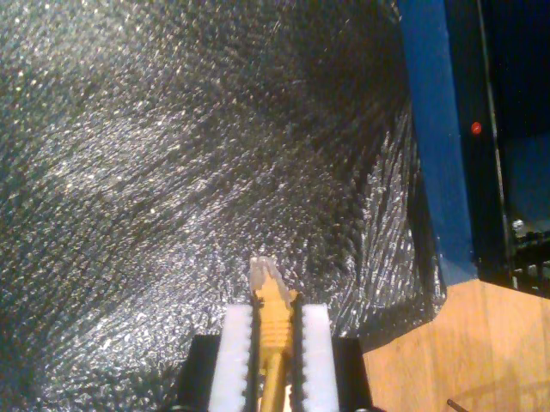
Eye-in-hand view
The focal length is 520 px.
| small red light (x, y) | column 476, row 127 |
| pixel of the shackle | Not in view. |
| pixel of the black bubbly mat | column 173, row 172 |
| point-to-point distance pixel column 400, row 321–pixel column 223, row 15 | 0.267m. |
